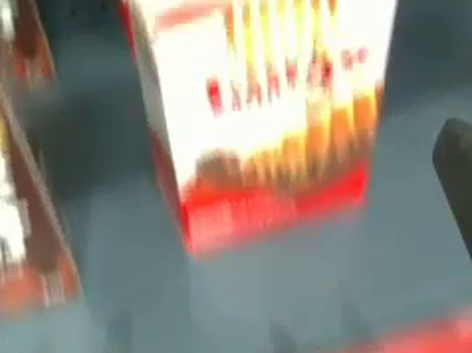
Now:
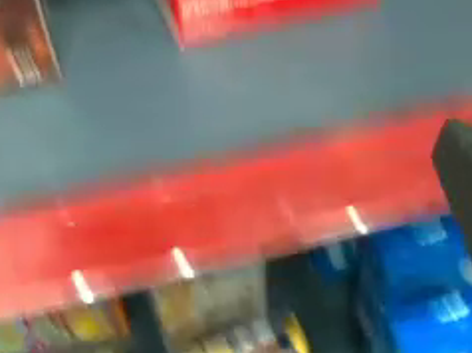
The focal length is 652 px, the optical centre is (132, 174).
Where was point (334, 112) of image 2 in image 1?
[329, 341]
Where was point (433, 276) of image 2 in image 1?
out of view
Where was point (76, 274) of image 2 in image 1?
out of view
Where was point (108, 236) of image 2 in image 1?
out of view
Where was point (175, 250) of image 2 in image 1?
out of view
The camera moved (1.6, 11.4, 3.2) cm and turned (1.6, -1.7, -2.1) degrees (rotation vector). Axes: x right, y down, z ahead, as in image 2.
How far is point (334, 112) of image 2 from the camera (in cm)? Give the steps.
Same point in image 1: (329, 341)
Lens distortion: small
Corrected for the turn = (329, 341) rotated by (-1.6, 1.7, 2.1) degrees = (345, 370)
Shift in y = 370 − 112 = 258 px
Pixels from centre = 370 − 174 = 196 px
Depth = (focal length × move down − pixels from centre × move ahead) / shift = (652 × 11.4 − 196 × 3.2) / 258 = (7432.8 − 627.2) / 258 = 6805.6 / 258 = 26.4 cm
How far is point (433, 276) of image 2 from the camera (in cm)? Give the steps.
Same point in image 1: out of view, so can't triangulate
Depth ≈ 52.2 cm
